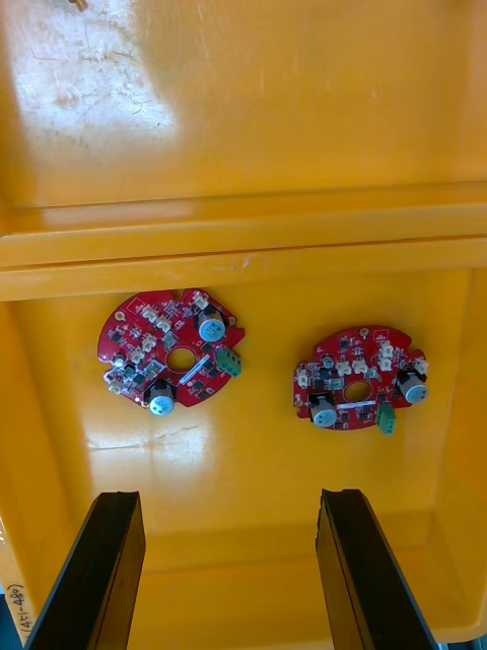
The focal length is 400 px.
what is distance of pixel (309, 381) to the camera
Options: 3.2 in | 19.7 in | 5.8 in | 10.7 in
10.7 in
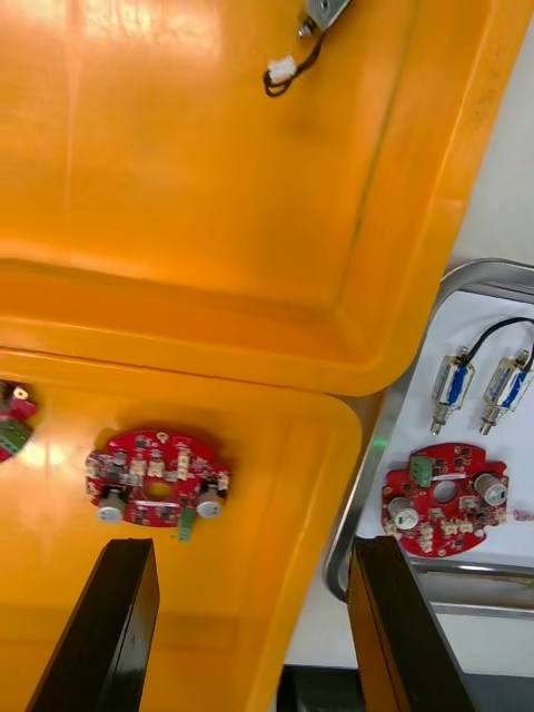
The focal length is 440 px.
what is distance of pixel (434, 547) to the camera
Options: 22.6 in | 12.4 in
12.4 in
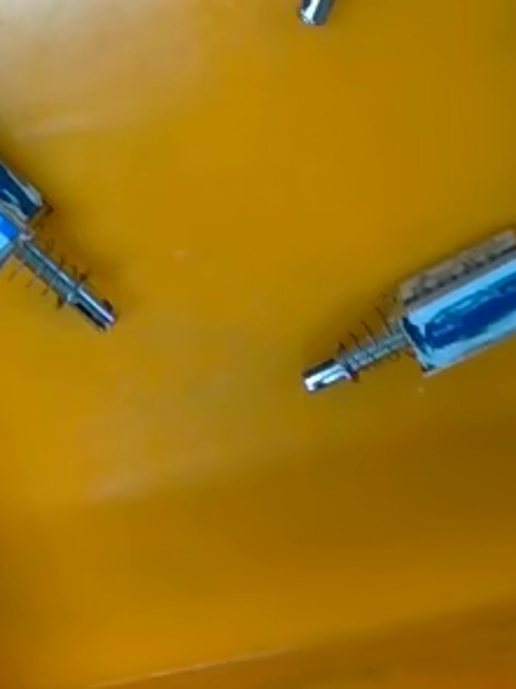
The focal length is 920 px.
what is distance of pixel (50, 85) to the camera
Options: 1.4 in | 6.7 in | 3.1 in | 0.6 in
6.7 in
